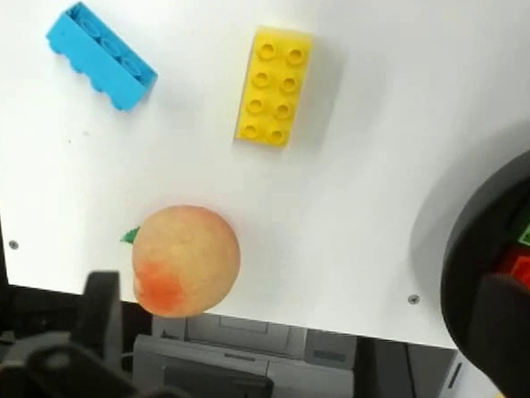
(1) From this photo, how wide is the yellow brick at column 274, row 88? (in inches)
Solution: ~1.3 inches.
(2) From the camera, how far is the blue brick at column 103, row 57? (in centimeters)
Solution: ~37.9 centimeters.
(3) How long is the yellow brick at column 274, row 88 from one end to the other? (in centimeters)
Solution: ~6.7 centimeters.
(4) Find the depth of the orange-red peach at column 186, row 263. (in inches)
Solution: ~15.8 inches.
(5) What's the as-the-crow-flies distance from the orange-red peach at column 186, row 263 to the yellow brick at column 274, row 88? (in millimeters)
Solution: ~116 millimeters.
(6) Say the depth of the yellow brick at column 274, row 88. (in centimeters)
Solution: ~38.0 centimeters.
